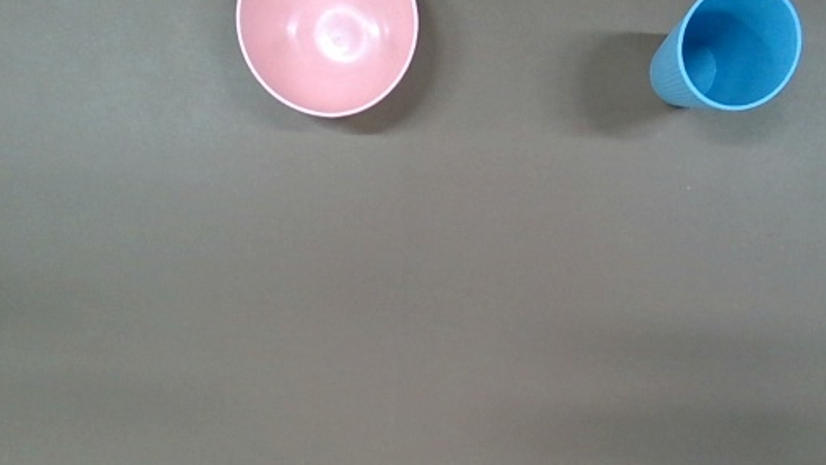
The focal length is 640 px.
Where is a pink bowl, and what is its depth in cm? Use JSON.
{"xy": [327, 2], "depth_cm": 50.2}
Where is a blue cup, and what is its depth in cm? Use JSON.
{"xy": [731, 51], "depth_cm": 49.4}
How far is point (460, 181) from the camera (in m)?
0.540
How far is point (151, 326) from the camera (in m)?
0.567
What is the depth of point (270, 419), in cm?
58.2
